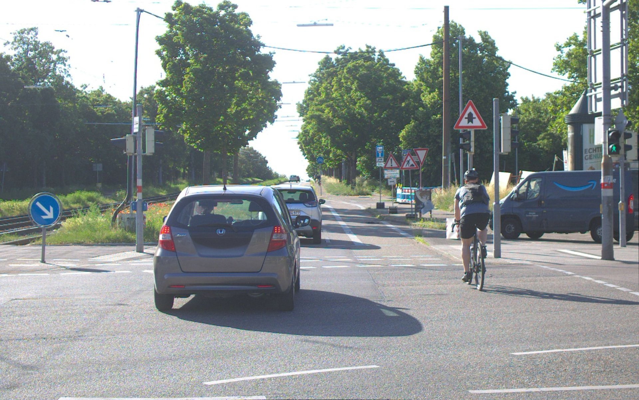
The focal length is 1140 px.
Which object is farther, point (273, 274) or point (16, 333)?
point (273, 274)

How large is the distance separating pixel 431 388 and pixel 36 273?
1158 cm

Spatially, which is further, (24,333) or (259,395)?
(24,333)

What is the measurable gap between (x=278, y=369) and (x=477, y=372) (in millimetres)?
1571

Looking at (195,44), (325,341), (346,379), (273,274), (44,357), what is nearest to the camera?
(346,379)

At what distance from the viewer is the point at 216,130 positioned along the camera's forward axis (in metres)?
49.8

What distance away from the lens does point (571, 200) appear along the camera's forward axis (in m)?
35.2

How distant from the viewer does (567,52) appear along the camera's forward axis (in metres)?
67.3

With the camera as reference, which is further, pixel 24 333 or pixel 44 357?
pixel 24 333

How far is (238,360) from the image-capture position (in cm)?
942

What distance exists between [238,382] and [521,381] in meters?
2.09

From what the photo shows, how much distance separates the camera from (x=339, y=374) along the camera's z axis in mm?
8767

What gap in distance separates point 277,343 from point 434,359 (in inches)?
66.3

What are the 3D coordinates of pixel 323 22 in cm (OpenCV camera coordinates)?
(29, -750, 4978)

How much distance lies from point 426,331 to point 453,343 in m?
0.91

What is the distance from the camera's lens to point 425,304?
14.3m

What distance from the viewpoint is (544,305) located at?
14.1m

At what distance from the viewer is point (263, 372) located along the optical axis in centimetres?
885

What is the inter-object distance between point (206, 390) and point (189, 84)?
40.8 meters

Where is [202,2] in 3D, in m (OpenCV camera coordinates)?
(-4.86, -8.09, 48.20)

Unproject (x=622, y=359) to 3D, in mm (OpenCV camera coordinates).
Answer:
(2532, 1344, 9457)

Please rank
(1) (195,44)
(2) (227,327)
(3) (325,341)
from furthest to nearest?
(1) (195,44) → (2) (227,327) → (3) (325,341)

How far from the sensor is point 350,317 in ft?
41.3
